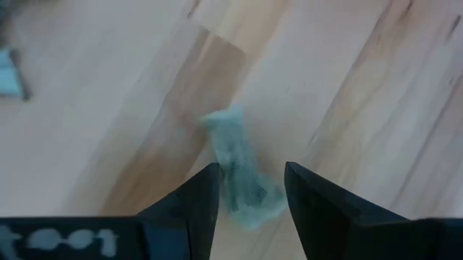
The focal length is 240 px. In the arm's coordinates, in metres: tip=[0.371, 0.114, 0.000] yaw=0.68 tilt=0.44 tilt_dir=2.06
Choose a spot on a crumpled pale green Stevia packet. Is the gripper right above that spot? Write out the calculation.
Crumpled pale green Stevia packet: at (239, 177)
Where the gripper would land: (254, 173)
Error right in the image ≈ -0.007 m
Error up in the image ≈ -0.002 m
Image right, in the arm's axes = (cos(yaw), sin(yaw)) = (cos(0.68), sin(0.68)) = (0.778, 0.629)
Image up, in the arm's axes = (-sin(yaw), cos(yaw)) = (-0.629, 0.778)
Move = error right * image right + error up * image up = -0.007 * (0.778, 0.629) + (-0.002) * (-0.629, 0.778) = (-0.004, -0.006) m
Goal = tip + move = (0.371, 0.114) + (-0.004, -0.006) = (0.367, 0.108) m
Distance to move = sqrt((-0.004)^2 + (-0.006)^2) = 0.007 m
Lined up (within 0.02 m)? 0.007 < 0.02, so yes
